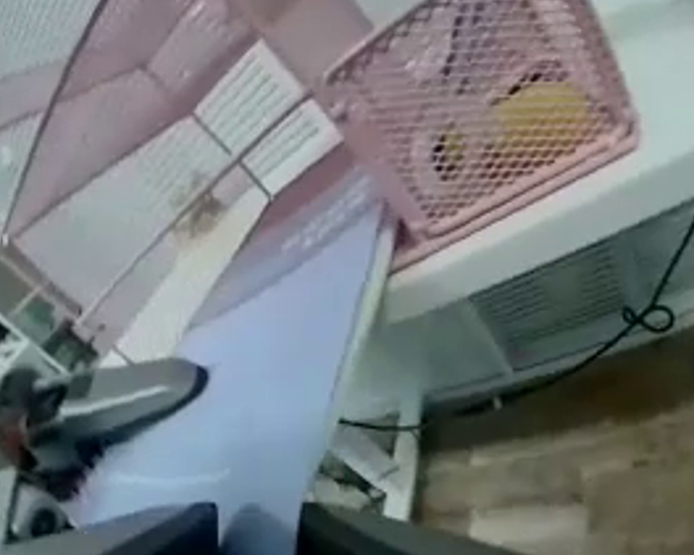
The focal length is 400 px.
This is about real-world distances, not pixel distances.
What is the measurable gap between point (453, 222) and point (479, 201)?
12 mm

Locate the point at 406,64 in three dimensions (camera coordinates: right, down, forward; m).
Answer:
(0.022, -0.073, 0.132)

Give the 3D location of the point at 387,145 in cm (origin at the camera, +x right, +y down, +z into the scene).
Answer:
(1.6, -4.8, 14.5)

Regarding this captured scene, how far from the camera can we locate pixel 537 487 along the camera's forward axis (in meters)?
0.766

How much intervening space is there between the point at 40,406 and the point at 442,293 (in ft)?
0.700

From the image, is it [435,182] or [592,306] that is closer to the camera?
[435,182]

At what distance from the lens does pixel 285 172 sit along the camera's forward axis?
0.715m

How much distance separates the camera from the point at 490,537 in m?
0.744

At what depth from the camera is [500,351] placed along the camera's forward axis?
3.181 ft

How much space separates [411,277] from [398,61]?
0.079 m

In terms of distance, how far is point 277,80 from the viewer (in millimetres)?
688

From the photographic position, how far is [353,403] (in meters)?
1.225

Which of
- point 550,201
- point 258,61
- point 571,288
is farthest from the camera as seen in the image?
point 571,288

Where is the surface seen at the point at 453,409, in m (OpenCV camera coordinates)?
(0.299, 0.352, 1.061)

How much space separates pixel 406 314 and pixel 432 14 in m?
0.112

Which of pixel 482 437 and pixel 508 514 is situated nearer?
pixel 508 514

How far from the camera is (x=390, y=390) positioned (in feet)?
3.759

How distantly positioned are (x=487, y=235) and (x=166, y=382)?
0.151 m

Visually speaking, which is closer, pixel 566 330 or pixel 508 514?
pixel 508 514

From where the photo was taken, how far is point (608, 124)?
12.7cm

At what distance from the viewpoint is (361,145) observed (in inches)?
5.56

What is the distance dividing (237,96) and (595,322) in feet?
3.054

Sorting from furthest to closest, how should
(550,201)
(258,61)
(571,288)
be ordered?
(571,288) → (258,61) → (550,201)
